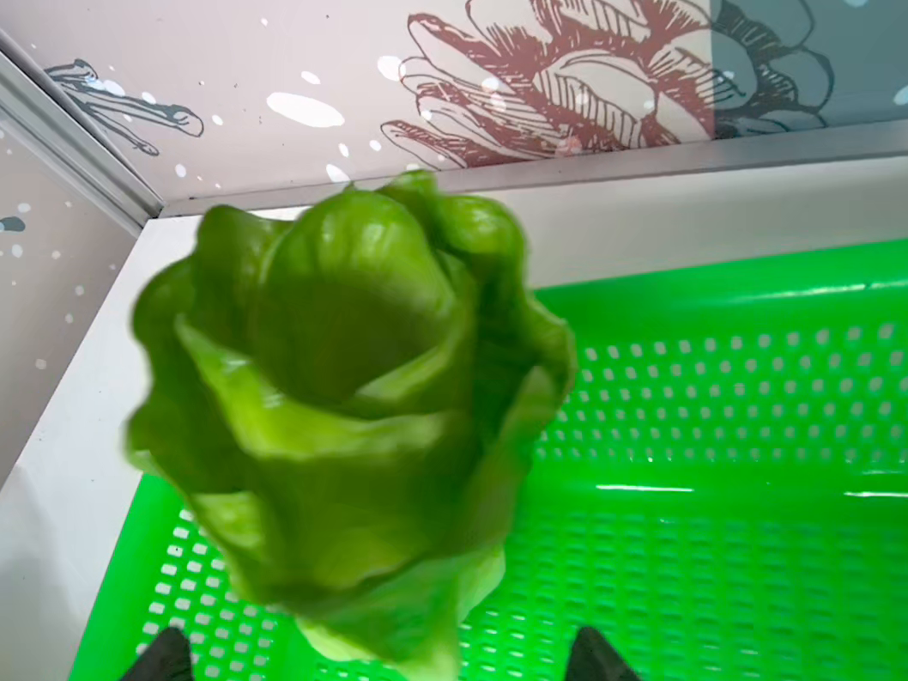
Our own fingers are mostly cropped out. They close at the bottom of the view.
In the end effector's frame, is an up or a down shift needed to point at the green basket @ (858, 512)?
down
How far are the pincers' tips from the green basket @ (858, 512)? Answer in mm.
210
